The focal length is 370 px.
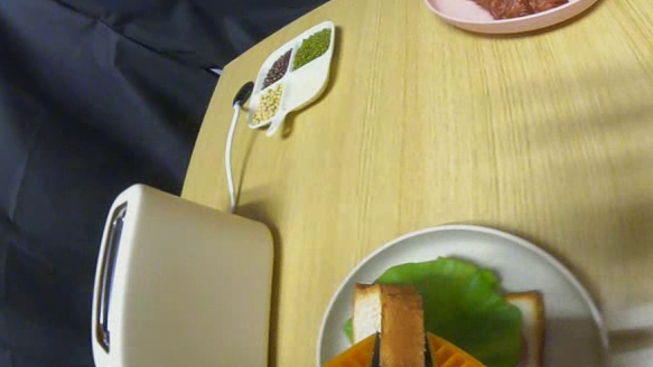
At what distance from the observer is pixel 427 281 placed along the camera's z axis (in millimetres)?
227

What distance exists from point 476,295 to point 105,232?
0.361 m

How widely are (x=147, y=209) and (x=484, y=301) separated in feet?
0.878

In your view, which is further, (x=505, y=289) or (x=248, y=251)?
(x=248, y=251)

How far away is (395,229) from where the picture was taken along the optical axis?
28.7cm

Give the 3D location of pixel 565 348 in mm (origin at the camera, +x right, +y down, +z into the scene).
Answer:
(130, 110, 156)

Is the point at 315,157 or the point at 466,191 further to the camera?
the point at 315,157

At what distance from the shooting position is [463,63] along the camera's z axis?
0.312 meters

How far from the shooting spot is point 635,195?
0.164 m

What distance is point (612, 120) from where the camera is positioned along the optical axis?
0.628 ft

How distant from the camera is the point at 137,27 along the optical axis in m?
0.846

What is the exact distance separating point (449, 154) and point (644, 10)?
23.8 centimetres

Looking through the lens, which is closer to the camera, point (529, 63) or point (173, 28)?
point (529, 63)

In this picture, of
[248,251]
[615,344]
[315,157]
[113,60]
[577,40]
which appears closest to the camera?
[615,344]

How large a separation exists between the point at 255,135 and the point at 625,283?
1.611 ft

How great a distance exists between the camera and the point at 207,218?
0.329 m

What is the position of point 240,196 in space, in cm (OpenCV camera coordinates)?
(-11.9, 1.9, 49.3)

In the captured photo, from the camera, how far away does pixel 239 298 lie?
324 millimetres

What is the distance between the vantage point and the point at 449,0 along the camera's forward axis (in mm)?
346

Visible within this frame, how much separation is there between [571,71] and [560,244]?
158 millimetres

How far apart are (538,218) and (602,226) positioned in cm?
4.4

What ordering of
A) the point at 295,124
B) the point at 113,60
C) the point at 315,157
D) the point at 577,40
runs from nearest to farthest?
the point at 577,40 < the point at 315,157 < the point at 295,124 < the point at 113,60

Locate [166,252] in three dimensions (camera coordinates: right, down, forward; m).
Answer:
(-0.139, 0.064, 0.288)
